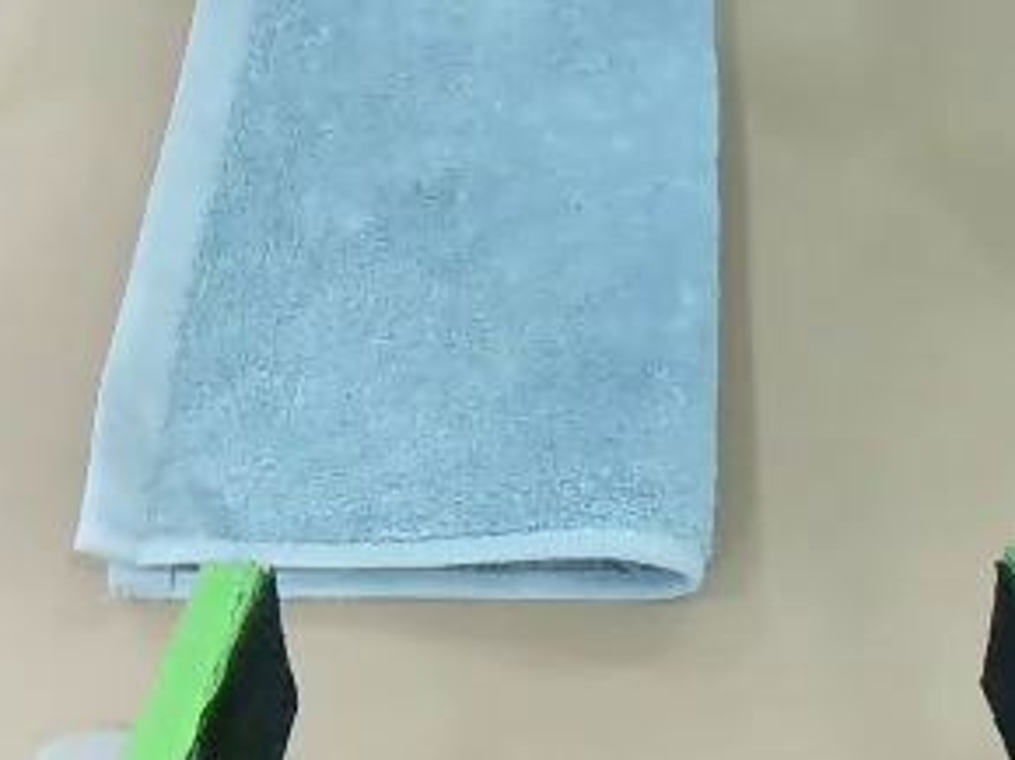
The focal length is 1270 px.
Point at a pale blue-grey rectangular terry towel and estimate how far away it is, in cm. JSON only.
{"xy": [411, 369], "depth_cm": 35.8}
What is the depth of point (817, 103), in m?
0.41
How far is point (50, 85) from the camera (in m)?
0.42
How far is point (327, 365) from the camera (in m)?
0.36
